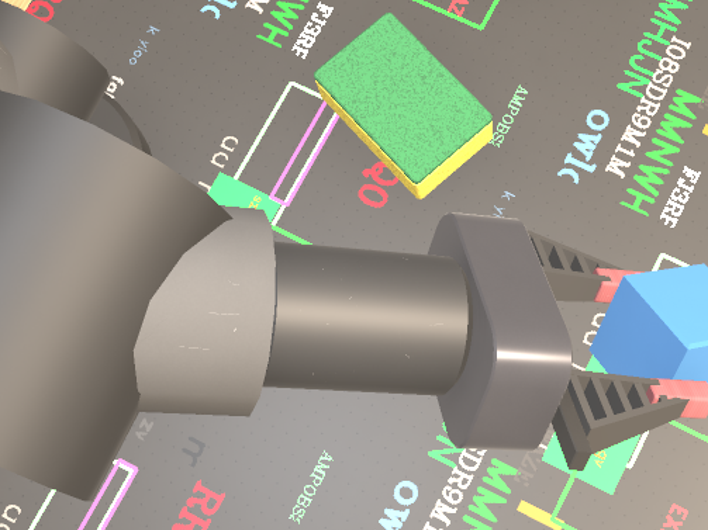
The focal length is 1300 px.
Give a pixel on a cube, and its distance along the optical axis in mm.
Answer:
[679,331], 457 mm

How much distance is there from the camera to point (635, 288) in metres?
0.473

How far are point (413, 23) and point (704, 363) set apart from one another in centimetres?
41.0

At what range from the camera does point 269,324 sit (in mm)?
408

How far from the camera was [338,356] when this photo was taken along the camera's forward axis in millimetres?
428

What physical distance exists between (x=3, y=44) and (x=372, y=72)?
0.710 feet

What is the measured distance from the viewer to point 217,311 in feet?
1.324

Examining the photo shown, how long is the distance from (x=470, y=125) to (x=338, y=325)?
0.355 m

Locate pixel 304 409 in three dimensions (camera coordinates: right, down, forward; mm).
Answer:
(-28, 84, 758)

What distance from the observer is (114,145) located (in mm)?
389

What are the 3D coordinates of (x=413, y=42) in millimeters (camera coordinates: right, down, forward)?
(35, -133, 775)

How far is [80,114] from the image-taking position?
0.696 meters

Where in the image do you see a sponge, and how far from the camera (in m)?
[404, 104], 0.765 m

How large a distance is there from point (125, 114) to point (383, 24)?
16.4cm

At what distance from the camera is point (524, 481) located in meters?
0.731

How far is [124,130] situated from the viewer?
2.563 ft
